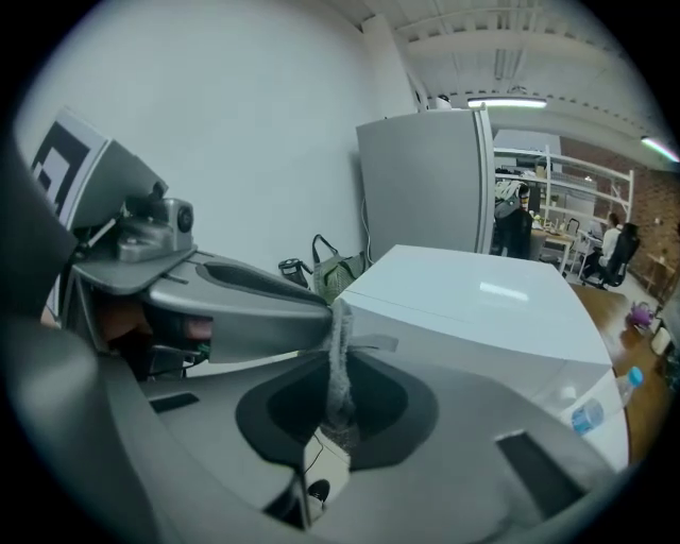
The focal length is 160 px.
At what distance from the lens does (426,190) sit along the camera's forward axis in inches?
23.02

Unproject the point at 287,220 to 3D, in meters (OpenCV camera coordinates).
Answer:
(-0.196, -0.179, 0.559)

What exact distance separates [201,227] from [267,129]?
0.403 meters

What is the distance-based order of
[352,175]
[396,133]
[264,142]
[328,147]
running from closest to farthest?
[264,142]
[396,133]
[328,147]
[352,175]

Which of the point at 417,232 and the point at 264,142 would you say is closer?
the point at 264,142

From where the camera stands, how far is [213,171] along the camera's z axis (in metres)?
0.342

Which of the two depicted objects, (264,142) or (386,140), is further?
(386,140)

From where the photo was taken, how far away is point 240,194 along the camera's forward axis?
16.53 inches

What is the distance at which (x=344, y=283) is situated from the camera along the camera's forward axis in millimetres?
591

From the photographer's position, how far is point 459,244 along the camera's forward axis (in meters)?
0.605

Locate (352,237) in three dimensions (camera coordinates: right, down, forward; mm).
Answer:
(61, -171, 855)

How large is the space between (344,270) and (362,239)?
408 mm

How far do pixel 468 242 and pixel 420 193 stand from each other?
0.296 m

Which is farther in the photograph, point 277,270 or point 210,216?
point 277,270

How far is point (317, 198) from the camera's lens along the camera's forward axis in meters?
0.646

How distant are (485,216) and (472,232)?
0.280ft

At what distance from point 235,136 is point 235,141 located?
0.019 meters

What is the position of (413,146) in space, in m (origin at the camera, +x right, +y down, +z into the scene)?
(0.296, -0.500, 0.524)

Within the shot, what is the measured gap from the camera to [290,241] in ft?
1.907

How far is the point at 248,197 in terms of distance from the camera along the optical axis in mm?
438

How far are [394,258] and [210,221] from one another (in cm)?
51.8

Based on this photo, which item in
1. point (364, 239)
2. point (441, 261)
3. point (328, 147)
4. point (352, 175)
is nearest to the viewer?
point (441, 261)

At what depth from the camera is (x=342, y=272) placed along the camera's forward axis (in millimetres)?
582
